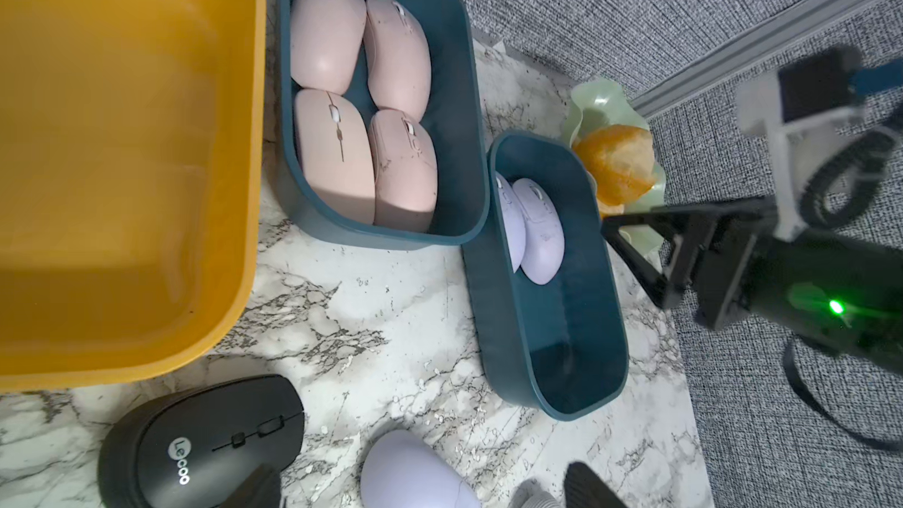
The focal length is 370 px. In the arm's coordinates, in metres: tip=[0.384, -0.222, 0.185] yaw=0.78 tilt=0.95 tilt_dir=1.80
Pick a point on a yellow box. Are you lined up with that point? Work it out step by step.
Yellow box: at (70, 51)
Spot straight below the gripper: (264, 432)
Gap right in the image ~ -0.121 m
Gap up in the image ~ 0.188 m
Image right, in the arm's axes = (cos(yaw), sin(yaw)) = (cos(0.78), sin(0.78)) = (0.711, 0.703)
Image up, in the arm's axes = (-sin(yaw), cos(yaw)) = (-0.703, 0.711)
Move = gap right * image right + gap up * image up = -0.121 * (0.711, 0.703) + 0.188 * (-0.703, 0.711) = (-0.218, 0.049) m
Target = tip + move = (0.384, -0.222) + (-0.218, 0.049) = (0.166, -0.173) m
Length of the move = sqrt((-0.218)**2 + 0.049**2) = 0.223 m
Lined up (within 0.02 m)? 0.223 >= 0.02, so no
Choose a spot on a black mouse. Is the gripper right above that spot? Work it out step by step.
Black mouse: at (184, 449)
Spot straight below the gripper: (264, 432)
Gap right in the image ~ -0.037 m
Gap up in the image ~ -0.004 m
Image right, in the arm's axes = (cos(yaw), sin(yaw)) = (cos(0.78), sin(0.78)) = (0.711, 0.703)
Image up, in the arm's axes = (-sin(yaw), cos(yaw)) = (-0.703, 0.711)
Move = gap right * image right + gap up * image up = -0.037 * (0.711, 0.703) + (-0.004) * (-0.703, 0.711) = (-0.023, -0.029) m
Target = tip + move = (0.384, -0.222) + (-0.023, -0.029) = (0.361, -0.251) m
Length of the move = sqrt((-0.023)**2 + (-0.029)**2) = 0.037 m
Lined up (within 0.02 m)? 0.037 >= 0.02, so no
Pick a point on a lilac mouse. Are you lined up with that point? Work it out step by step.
Lilac mouse: at (417, 497)
Spot straight below the gripper: (264, 432)
Gap right in the image ~ 0.098 m
Gap up in the image ~ -0.040 m
Image right, in the arm's axes = (cos(yaw), sin(yaw)) = (cos(0.78), sin(0.78)) = (0.711, 0.703)
Image up, in the arm's axes = (-sin(yaw), cos(yaw)) = (-0.703, 0.711)
Move = gap right * image right + gap up * image up = 0.098 * (0.711, 0.703) + (-0.040) * (-0.703, 0.711) = (0.098, 0.040) m
Target = tip + move = (0.384, -0.222) + (0.098, 0.040) = (0.482, -0.182) m
Length of the move = sqrt(0.098**2 + 0.040**2) = 0.106 m
Lined up (within 0.02 m)? 0.106 >= 0.02, so no
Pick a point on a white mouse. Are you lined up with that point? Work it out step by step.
White mouse: at (543, 257)
Spot straight below the gripper: (264, 432)
Gap right in the image ~ 0.247 m
Gap up in the image ~ 0.140 m
Image right, in the arm's axes = (cos(yaw), sin(yaw)) = (cos(0.78), sin(0.78)) = (0.711, 0.703)
Image up, in the arm's axes = (-sin(yaw), cos(yaw)) = (-0.703, 0.711)
Move = gap right * image right + gap up * image up = 0.247 * (0.711, 0.703) + 0.140 * (-0.703, 0.711) = (0.077, 0.273) m
Target = tip + move = (0.384, -0.222) + (0.077, 0.273) = (0.461, 0.051) m
Length of the move = sqrt(0.077**2 + 0.273**2) = 0.284 m
Lined up (within 0.02 m)? 0.284 >= 0.02, so no
